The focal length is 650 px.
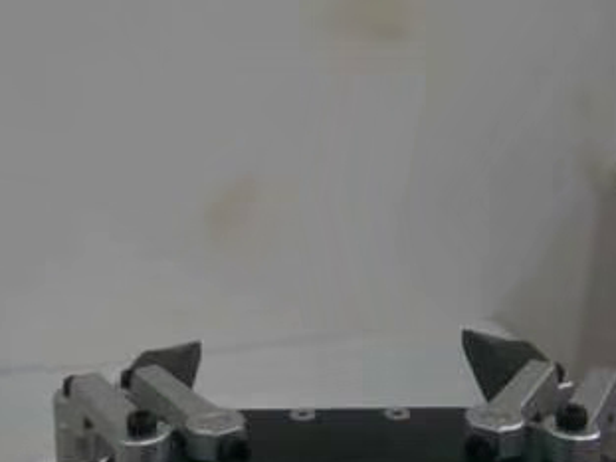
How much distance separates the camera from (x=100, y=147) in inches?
23.73

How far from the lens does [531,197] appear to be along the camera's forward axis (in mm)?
660

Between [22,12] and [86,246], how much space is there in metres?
0.22

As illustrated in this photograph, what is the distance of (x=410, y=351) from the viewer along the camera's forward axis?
0.62m

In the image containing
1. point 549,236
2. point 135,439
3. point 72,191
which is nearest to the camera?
point 135,439

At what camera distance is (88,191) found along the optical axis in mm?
610

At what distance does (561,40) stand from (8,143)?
534 mm

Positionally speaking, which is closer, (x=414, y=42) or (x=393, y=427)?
(x=393, y=427)

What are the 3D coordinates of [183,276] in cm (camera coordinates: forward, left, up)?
(63.9, 12.2, -4.4)

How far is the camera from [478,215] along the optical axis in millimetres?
658

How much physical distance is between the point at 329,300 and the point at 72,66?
1.084ft

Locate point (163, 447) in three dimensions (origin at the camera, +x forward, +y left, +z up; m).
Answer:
(0.144, 0.031, -0.047)

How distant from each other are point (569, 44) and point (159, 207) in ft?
1.41

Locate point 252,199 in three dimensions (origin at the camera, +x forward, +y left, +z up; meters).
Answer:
(0.630, 0.053, 0.031)

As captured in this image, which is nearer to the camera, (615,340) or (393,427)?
(393,427)

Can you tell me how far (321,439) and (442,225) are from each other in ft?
1.71

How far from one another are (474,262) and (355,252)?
0.12 m

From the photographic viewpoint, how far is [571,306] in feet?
2.26

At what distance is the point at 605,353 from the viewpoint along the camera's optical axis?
2.313 ft

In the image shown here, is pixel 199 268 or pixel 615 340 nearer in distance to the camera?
pixel 199 268

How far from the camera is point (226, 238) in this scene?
636mm

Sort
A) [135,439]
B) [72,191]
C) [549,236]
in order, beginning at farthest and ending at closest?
[549,236] > [72,191] > [135,439]

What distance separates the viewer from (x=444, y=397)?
1.767 feet
